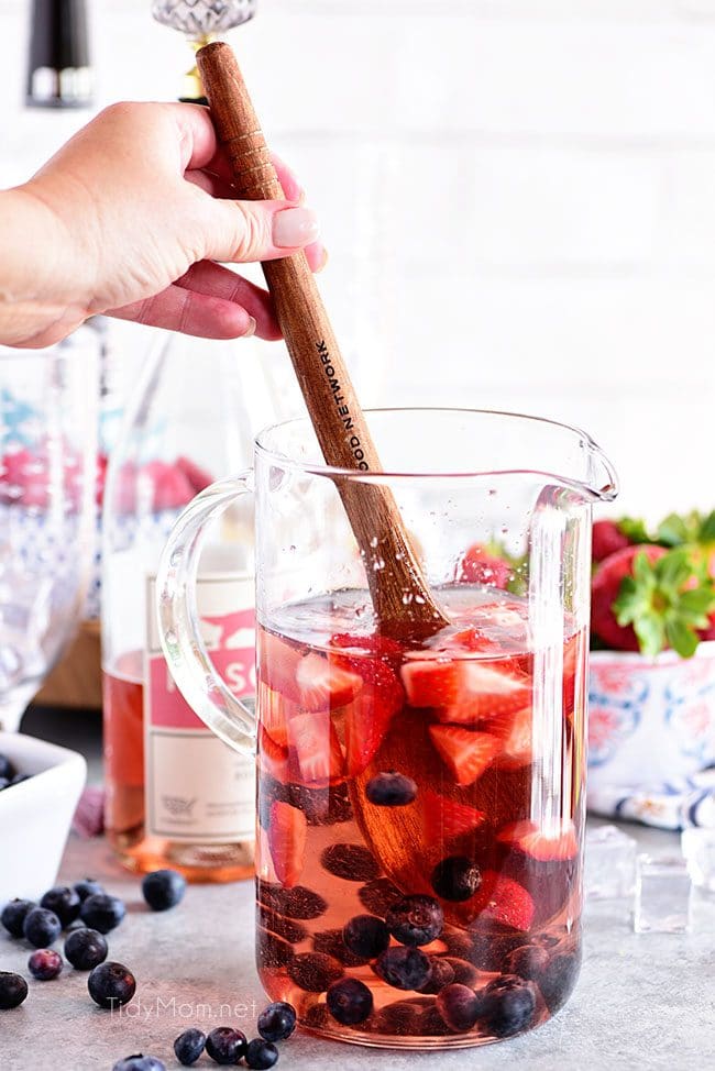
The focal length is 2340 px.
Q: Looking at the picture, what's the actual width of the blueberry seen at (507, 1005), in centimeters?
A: 1.9 centimetres
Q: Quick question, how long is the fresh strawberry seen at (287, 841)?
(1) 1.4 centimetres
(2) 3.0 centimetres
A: 2
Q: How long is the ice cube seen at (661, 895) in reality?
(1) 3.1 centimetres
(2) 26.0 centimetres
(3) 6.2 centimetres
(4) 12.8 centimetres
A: 1
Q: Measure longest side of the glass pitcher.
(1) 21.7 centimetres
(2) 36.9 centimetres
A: 1
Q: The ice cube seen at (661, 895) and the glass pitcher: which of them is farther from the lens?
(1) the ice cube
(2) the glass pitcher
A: 1
